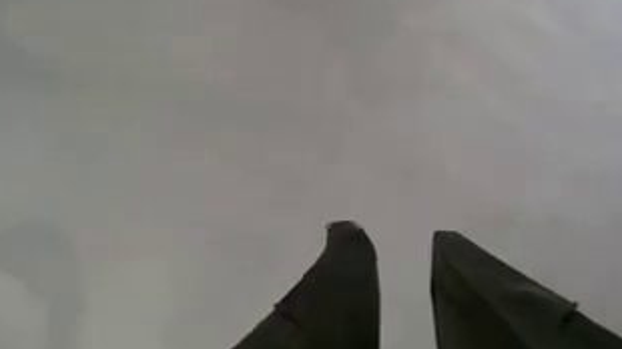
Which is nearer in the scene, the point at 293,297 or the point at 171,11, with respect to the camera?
the point at 293,297

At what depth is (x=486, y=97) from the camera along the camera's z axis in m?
0.194

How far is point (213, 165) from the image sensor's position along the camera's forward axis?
0.250 metres

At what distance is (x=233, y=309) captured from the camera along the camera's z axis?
0.801ft

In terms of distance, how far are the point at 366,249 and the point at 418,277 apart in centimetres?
11.3

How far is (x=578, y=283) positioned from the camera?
0.180 meters

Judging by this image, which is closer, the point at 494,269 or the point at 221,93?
the point at 494,269

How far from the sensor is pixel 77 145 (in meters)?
0.291

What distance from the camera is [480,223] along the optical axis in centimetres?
19.5

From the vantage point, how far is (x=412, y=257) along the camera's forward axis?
0.206m

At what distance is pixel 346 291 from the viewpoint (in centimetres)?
8.0

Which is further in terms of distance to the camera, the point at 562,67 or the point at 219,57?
the point at 219,57

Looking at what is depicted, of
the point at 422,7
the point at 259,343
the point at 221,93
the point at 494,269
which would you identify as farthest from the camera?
the point at 221,93

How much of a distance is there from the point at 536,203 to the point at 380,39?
0.073 metres

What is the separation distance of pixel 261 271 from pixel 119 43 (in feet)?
0.389

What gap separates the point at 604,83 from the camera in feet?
0.578

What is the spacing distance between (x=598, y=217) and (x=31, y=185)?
24.7 cm

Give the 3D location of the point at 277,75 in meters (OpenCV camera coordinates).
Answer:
(-0.012, -0.036, 0.235)

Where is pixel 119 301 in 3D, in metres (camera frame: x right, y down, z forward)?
(-0.079, 0.053, 0.276)

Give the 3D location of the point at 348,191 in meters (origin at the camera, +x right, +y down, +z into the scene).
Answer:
(0.013, 0.006, 0.219)

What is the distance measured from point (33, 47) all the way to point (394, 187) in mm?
197

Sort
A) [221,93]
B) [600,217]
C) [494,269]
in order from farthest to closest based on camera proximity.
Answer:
[221,93], [600,217], [494,269]

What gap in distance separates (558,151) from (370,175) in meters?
0.061
